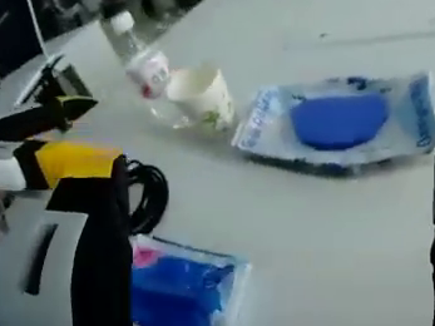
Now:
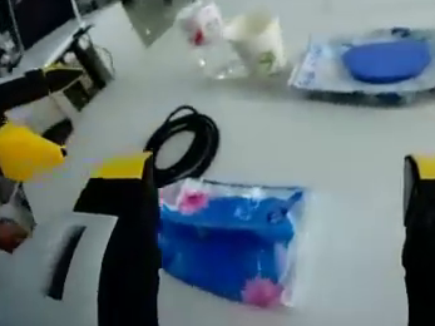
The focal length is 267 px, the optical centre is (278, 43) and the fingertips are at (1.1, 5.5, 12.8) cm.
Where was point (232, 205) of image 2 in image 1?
[176, 264]
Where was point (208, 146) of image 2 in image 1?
[157, 201]
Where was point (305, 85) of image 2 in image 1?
[248, 147]
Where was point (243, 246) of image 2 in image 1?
[184, 308]
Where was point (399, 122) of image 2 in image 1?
[345, 193]
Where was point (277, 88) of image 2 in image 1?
[222, 147]
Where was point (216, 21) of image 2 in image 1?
[162, 73]
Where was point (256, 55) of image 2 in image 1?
[199, 114]
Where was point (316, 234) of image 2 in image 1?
[250, 304]
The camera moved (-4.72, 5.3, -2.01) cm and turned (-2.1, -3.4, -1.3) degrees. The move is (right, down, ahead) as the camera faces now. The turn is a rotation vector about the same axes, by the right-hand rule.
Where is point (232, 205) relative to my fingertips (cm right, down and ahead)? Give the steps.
In image 1: (176, 264)
Lens distortion: too large to triangulate
Depth by eye: about 19.4 cm
Right of the camera: about -3.9 cm
Down from the camera: about 13.8 cm
From the fingertips = (right, down, depth) - fingertips = (-3.9, 13.8, 19.4) - (1.1, 5.5, 12.8) = (-5.0, 8.3, 6.6) cm
Would the fingertips close on that exact spot? no
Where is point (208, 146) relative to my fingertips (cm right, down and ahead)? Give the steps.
In image 1: (157, 201)
Lens distortion: too large to triangulate
Depth by eye: about 25.9 cm
Right of the camera: about -7.3 cm
Down from the camera: about 10.8 cm
From the fingertips = (right, down, depth) - fingertips = (-7.3, 10.8, 25.9) - (1.1, 5.5, 12.8) = (-8.4, 5.3, 13.1) cm
Would the fingertips close on that exact spot? no
